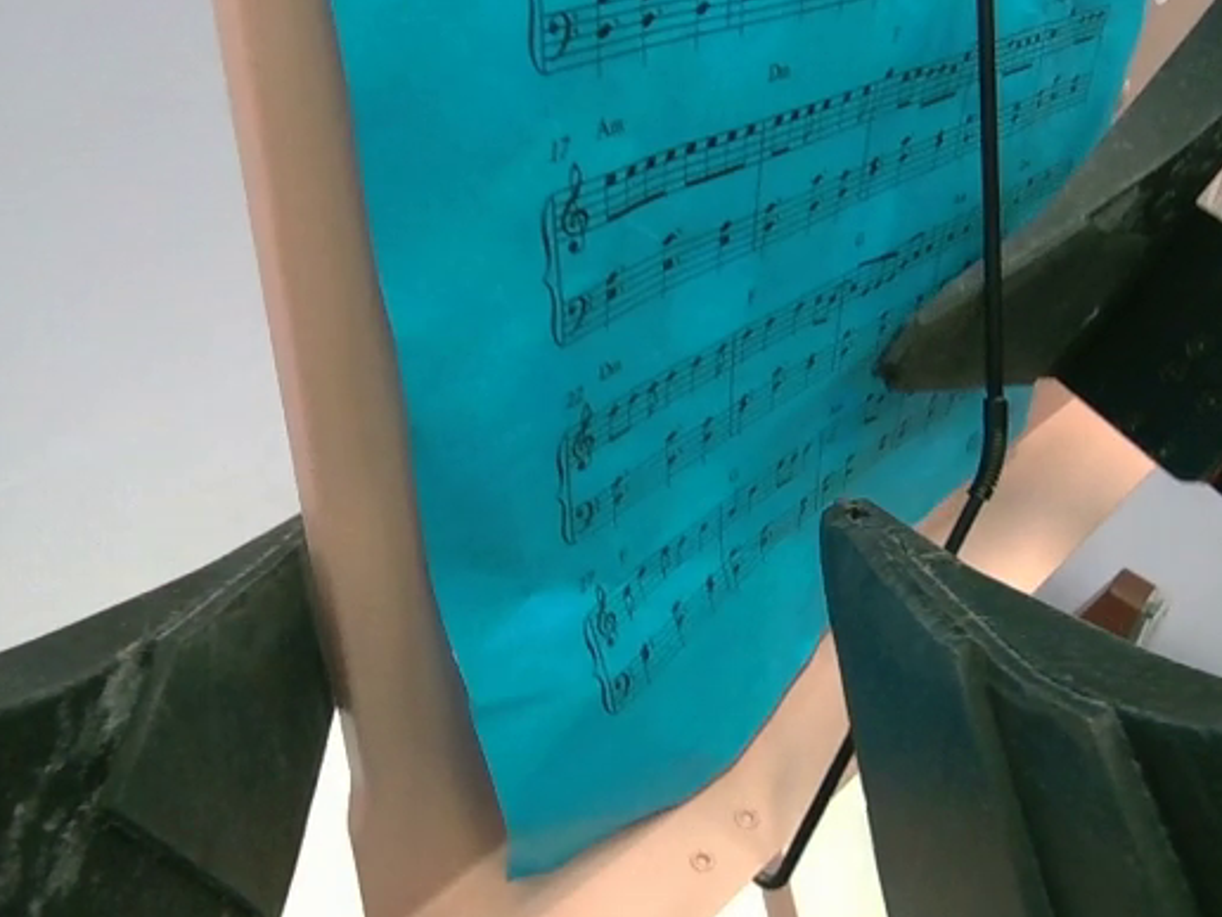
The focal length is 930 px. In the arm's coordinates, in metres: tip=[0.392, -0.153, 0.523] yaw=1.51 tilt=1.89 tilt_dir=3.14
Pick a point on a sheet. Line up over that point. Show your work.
Sheet: at (664, 60)
Where the gripper would land: (596, 521)
Gap right in the image: about -0.001 m
Gap up in the image: about 0.006 m
Image right, in the arm's axes = (cos(yaw), sin(yaw)) = (cos(1.51), sin(1.51)) = (0.061, 0.998)
Image up, in the arm's axes = (-sin(yaw), cos(yaw)) = (-0.998, 0.061)
Move = gap right * image right + gap up * image up = -0.001 * (0.061, 0.998) + 0.006 * (-0.998, 0.061) = (-0.006, -0.001) m
Target = tip + move = (0.392, -0.153) + (-0.006, -0.001) = (0.386, -0.154) m
Distance to move = sqrt((-0.006)^2 + (-0.001)^2) = 0.006 m
Lined up to begin with (within 0.02 m)? 0.006 < 0.02, so yes
